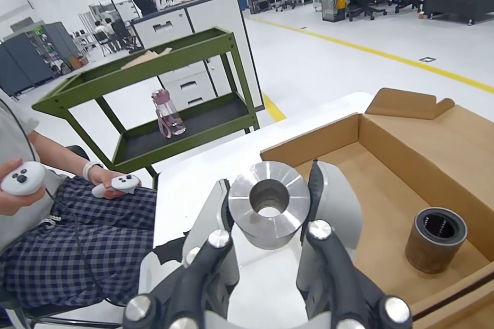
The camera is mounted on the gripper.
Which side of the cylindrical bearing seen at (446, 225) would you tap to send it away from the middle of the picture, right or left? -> left
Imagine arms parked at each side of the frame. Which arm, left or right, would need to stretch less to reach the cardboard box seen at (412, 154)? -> right
